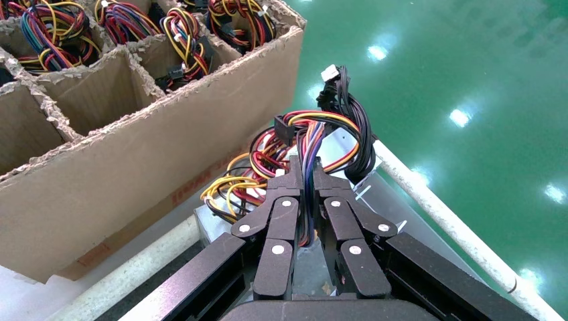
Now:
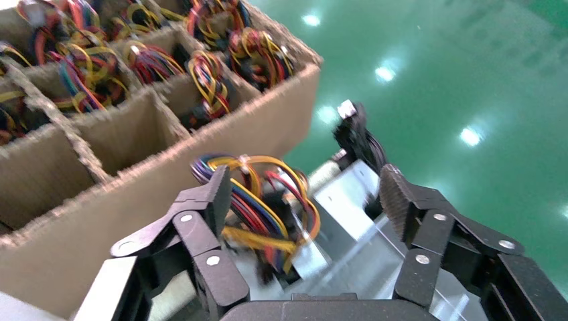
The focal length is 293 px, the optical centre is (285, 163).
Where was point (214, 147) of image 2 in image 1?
[190, 106]
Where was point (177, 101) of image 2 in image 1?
[153, 63]
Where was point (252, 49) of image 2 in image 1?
[232, 8]
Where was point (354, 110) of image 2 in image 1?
[337, 72]
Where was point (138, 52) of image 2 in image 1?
[109, 8]
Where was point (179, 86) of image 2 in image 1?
[154, 46]
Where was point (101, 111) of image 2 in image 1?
[69, 69]
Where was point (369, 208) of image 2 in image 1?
[350, 173]
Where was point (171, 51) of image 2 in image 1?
[146, 9]
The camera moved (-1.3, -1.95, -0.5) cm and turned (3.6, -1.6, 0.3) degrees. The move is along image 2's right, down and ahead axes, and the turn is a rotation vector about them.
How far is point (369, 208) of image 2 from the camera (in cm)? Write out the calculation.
Match in image 1: (350, 173)
Lens distortion: small
Without the rotation = (350, 173) rotated by (-3.6, 1.6, -0.3) degrees = (359, 191)
Shift in y = 191 - 208 = -17 px
Pixels from centre = 191 - 163 = 28 px
Depth = (focal length · move down - pixels from centre · move ahead) / shift = (293 · (-1.95) - 28 · (-0.5)) / (-17) = (-571.35 - (-14)) / (-17) = -557.35 / (-17) = 32.8 cm
